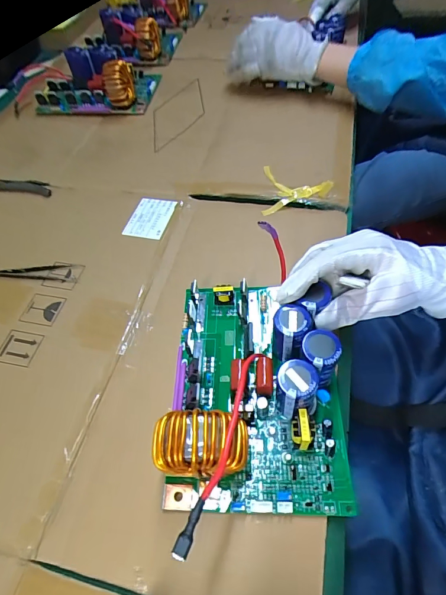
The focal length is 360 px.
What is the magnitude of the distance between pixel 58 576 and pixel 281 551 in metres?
0.15

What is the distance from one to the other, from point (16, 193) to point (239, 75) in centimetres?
38.9

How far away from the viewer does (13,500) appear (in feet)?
0.92

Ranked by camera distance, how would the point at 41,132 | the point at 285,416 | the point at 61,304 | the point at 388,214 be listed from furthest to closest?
the point at 388,214 > the point at 41,132 > the point at 61,304 > the point at 285,416

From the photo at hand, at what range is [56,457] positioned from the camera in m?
0.30

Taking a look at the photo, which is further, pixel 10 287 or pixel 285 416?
pixel 10 287

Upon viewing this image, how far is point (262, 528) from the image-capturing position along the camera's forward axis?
25.6 cm

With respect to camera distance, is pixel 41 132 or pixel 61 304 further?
pixel 41 132

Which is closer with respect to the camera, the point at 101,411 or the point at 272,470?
the point at 272,470

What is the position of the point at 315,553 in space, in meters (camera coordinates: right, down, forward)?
(0.063, 0.174, 0.245)

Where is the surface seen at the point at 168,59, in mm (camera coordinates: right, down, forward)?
(-102, -450, 683)

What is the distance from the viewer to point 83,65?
636 millimetres

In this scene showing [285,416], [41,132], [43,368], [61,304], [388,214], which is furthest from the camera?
[388,214]

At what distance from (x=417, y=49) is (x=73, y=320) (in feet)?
1.77

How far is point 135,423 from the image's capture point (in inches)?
12.15

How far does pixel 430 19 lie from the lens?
1371mm

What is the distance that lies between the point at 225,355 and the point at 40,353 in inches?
7.17

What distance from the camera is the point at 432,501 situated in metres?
0.32

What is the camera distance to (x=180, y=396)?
12.38 inches

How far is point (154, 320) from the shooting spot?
14.52 inches

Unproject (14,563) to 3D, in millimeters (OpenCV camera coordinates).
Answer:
(-148, 190, 257)

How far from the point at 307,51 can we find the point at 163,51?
0.926ft

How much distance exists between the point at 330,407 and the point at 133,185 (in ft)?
1.22
